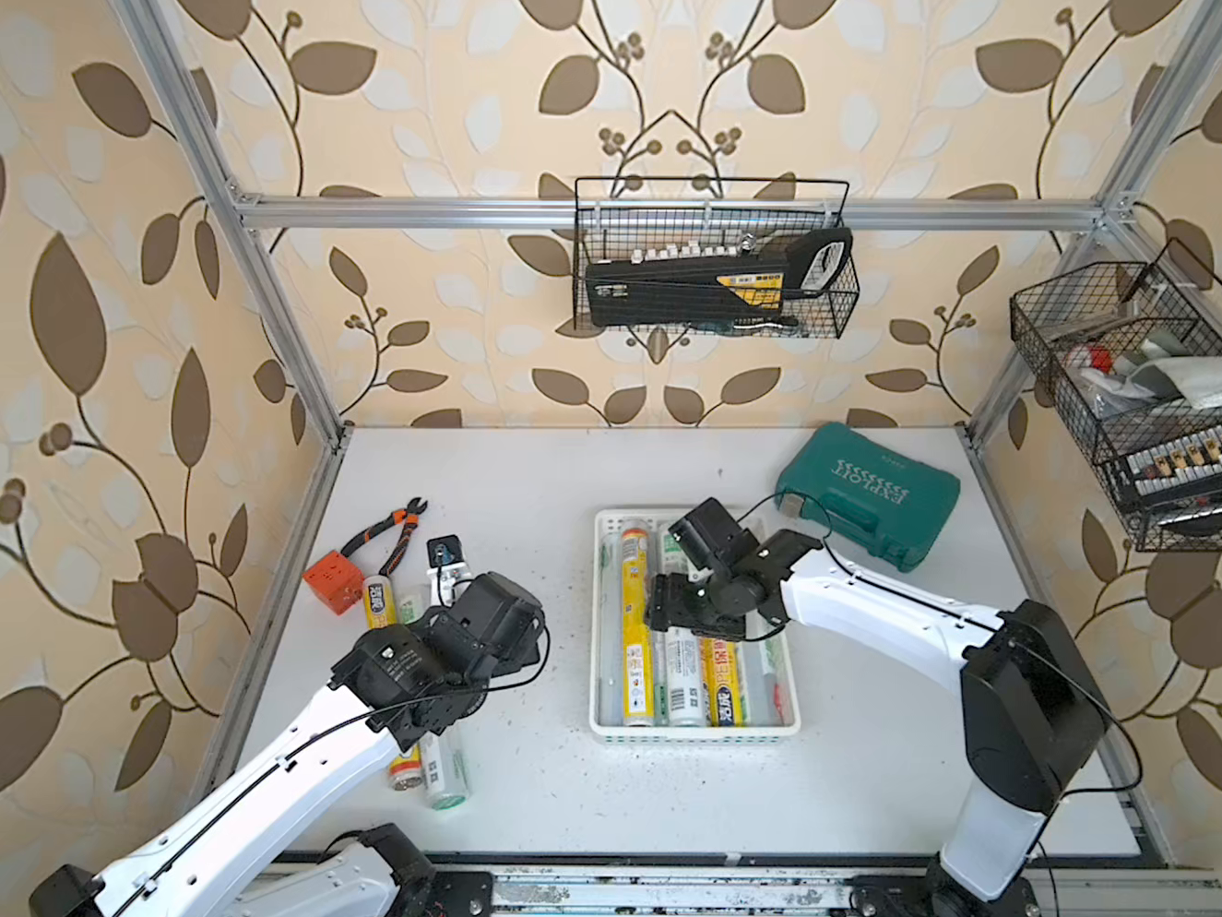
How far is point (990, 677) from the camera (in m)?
0.463
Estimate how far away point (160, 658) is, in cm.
82.5
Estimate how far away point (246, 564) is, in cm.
100.6
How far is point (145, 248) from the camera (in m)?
0.789
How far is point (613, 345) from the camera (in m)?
1.129
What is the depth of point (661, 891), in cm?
76.9
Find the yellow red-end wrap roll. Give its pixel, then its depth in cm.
(406, 771), 82.5 cm
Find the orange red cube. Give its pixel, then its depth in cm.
(333, 579), 96.9 cm
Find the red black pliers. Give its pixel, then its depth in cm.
(409, 517), 109.1 cm
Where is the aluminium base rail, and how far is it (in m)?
(551, 905), 0.766 m
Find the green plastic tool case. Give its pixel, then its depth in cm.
(841, 475), 109.6 cm
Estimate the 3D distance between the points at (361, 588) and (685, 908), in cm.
60.0
